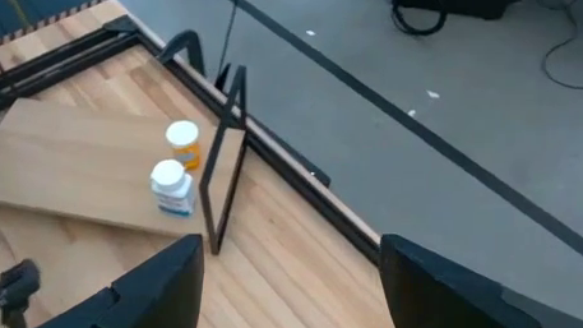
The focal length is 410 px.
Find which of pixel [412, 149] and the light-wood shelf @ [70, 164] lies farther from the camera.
pixel [412, 149]
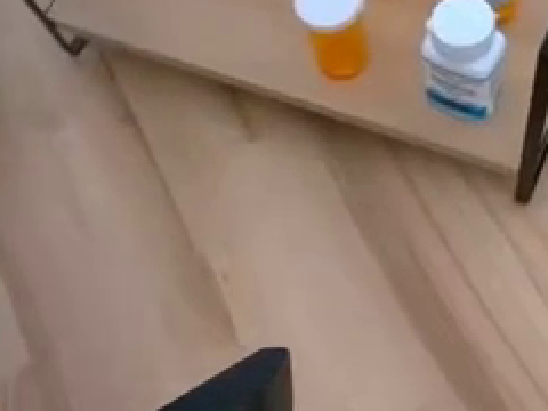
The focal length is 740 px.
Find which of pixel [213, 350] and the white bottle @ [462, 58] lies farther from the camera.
pixel [213, 350]
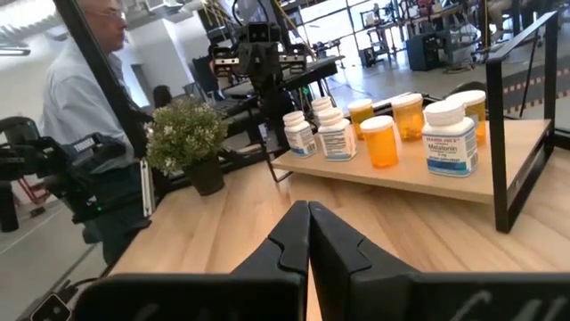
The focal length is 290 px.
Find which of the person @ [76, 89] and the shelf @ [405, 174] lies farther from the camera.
person
